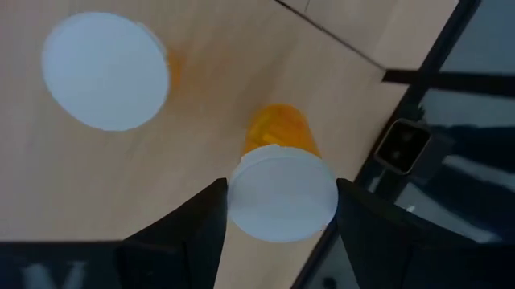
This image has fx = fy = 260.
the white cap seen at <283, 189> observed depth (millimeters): 96
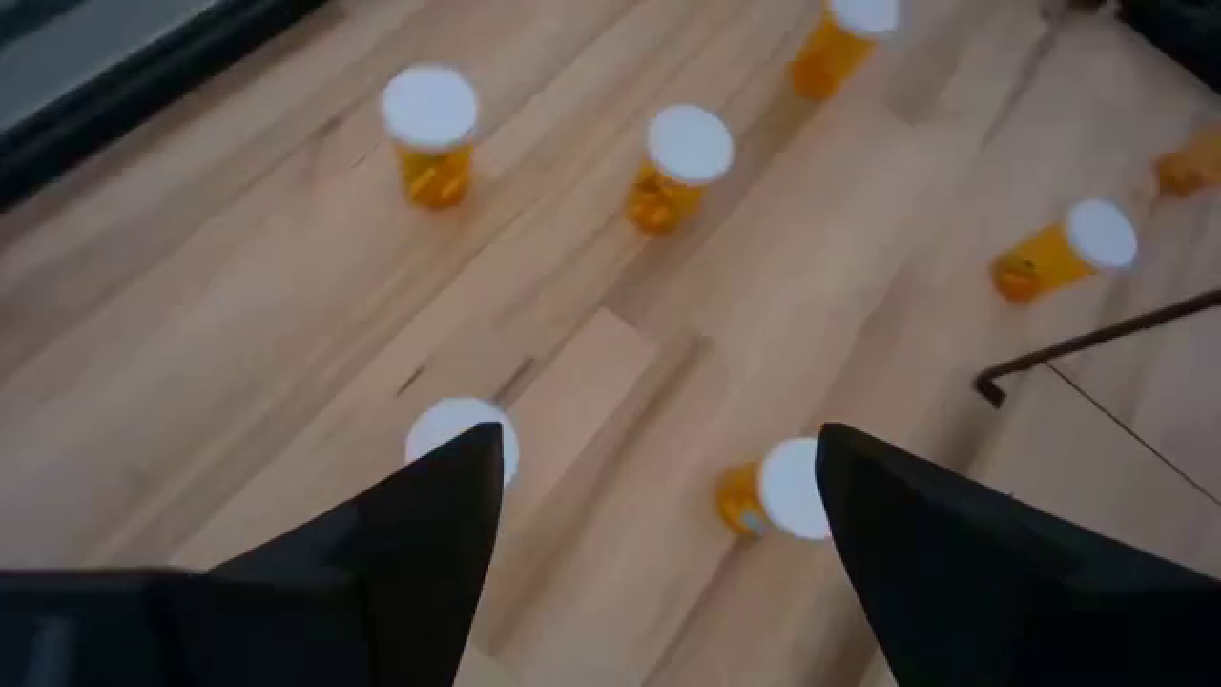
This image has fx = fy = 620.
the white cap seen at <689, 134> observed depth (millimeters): 323
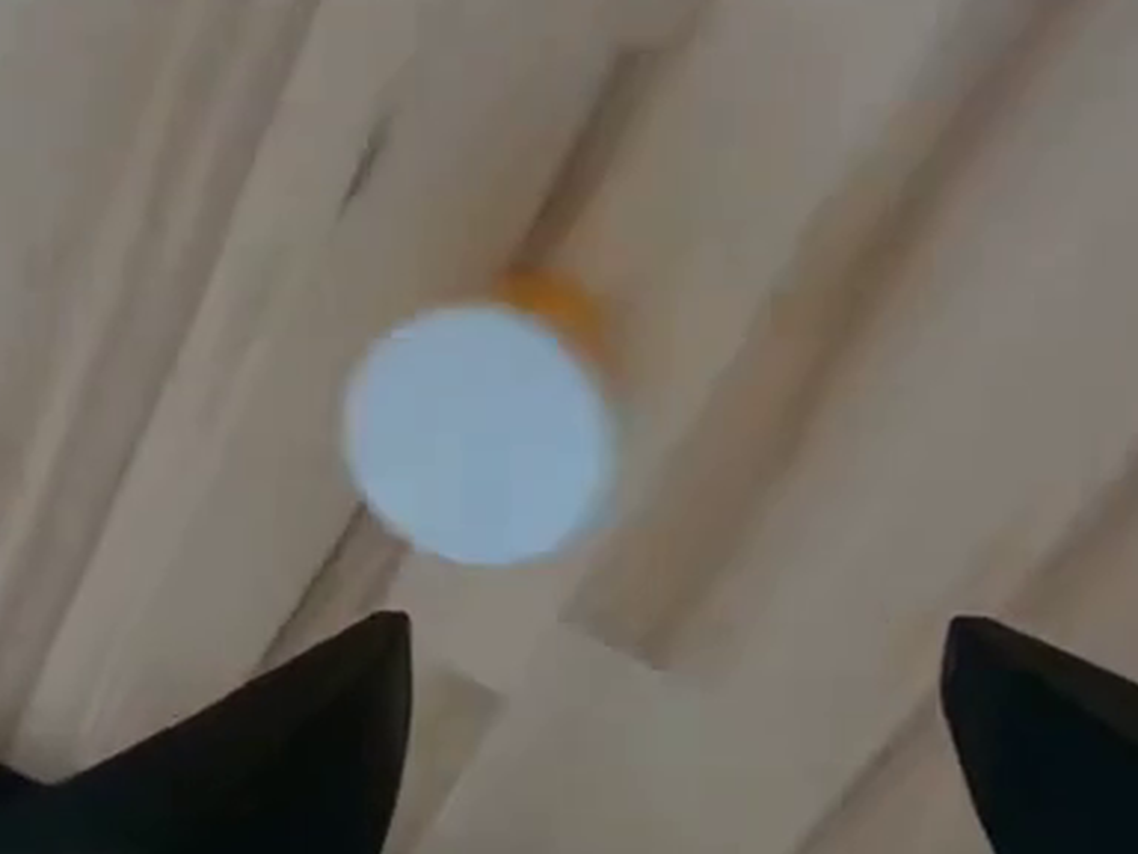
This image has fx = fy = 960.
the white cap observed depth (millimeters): 160
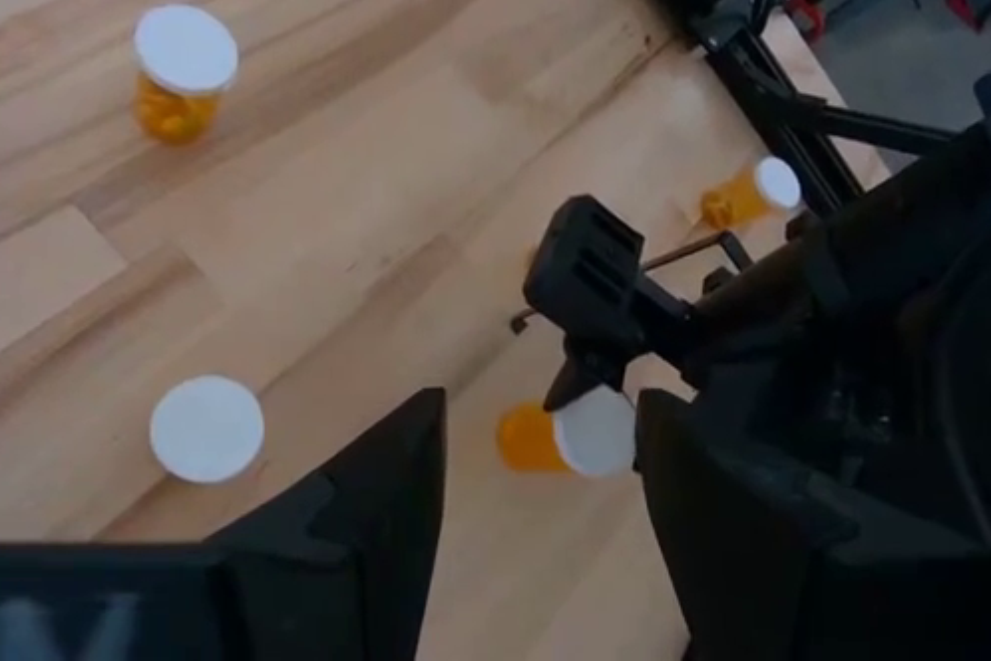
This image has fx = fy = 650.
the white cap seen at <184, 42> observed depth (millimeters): 309
